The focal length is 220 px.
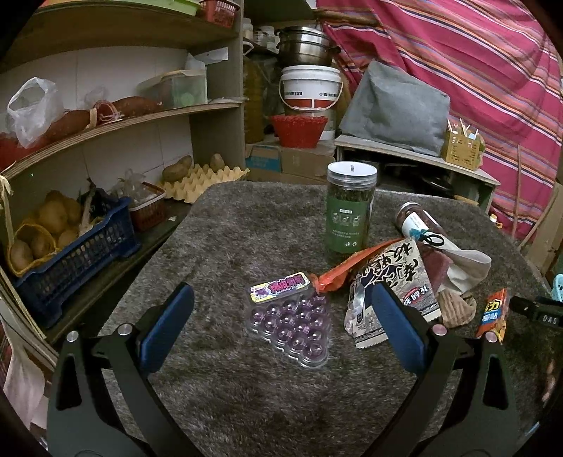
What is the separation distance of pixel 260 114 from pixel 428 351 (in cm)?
103.0

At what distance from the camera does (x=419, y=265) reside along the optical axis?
0.18 metres

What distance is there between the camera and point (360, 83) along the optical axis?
0.78m

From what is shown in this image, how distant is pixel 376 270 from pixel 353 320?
6.0 cm

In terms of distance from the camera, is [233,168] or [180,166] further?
[233,168]

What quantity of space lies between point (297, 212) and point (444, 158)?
2.462 ft

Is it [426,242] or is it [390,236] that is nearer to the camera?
[426,242]

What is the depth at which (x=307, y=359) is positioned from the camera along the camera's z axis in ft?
0.55

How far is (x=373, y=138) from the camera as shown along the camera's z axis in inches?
34.24

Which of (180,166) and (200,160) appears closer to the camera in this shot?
(180,166)

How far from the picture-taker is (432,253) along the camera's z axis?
0.19 meters

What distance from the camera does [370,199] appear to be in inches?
9.27

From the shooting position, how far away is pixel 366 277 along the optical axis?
0.22 m

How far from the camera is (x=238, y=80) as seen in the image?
0.66 metres

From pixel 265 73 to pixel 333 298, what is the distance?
109.6cm

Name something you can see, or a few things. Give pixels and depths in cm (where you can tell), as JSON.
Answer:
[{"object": "upright jar", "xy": [348, 211], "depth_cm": 23.5}, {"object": "curtain", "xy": [475, 63]}, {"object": "clear bubbled tray", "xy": [292, 327]}]

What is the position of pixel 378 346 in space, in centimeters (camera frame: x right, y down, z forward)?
(9.5, 12.0, 17.3)

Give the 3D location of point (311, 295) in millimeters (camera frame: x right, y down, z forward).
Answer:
(32, 77, 227)
